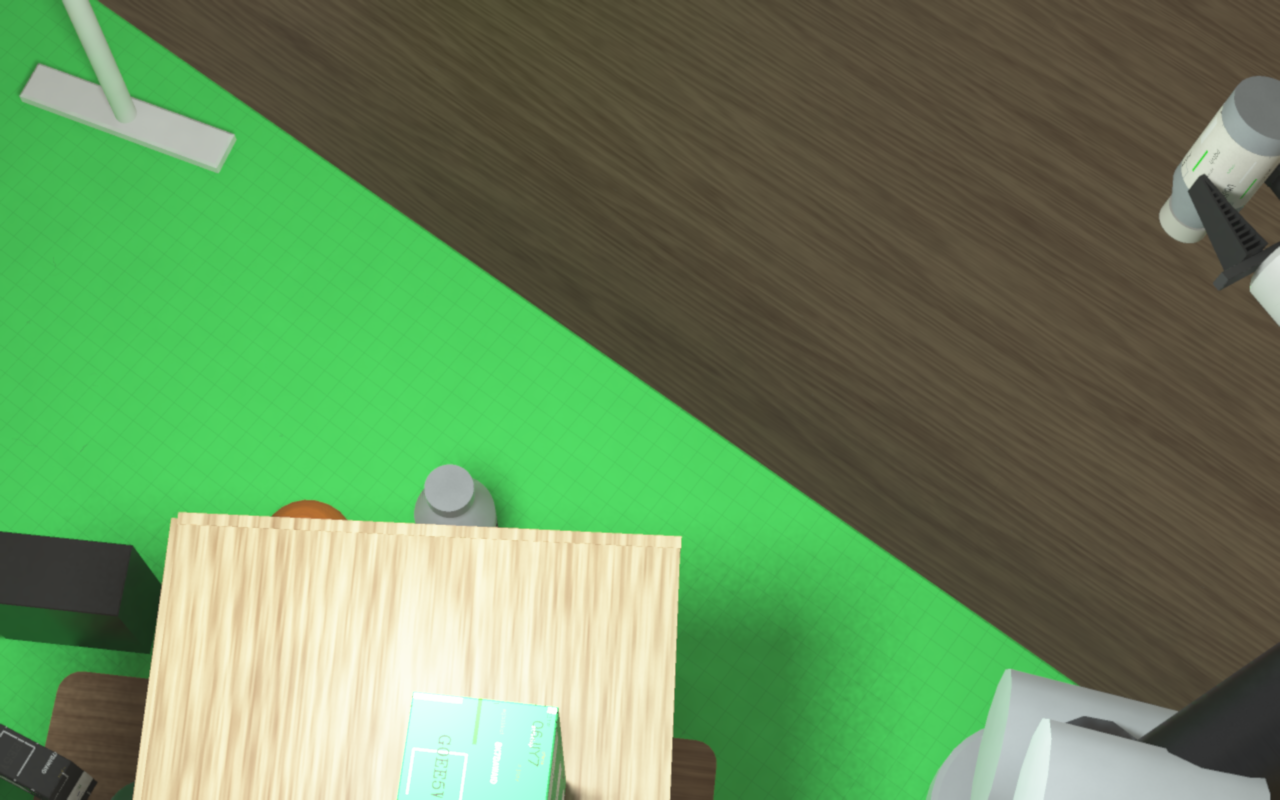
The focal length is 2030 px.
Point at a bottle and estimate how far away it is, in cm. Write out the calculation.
Position in the image: (1228, 155)
Edges: (1198, 138), (1260, 185)
Apparent span = √((1260 - 1198)² + (185 - 138)²) = 78 px
True span ≈ 4.3 cm
Distance = focal length · true span / apparent span = 2030 · 4.3 / 78 = 111.9 cm
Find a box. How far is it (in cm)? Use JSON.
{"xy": [77, 593], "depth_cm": 126.5}
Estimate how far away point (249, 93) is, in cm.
235.5
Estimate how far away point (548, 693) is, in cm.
106.1
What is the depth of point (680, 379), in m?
2.233
